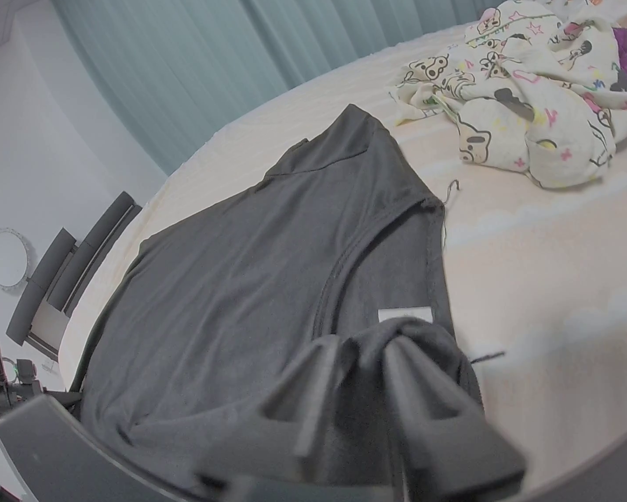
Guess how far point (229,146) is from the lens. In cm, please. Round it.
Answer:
roughly 71 cm
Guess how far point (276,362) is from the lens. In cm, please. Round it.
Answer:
roughly 15 cm
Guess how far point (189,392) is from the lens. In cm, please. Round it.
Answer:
roughly 17 cm
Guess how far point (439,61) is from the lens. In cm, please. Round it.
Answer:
roughly 17 cm
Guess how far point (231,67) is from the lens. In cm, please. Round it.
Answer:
roughly 124 cm
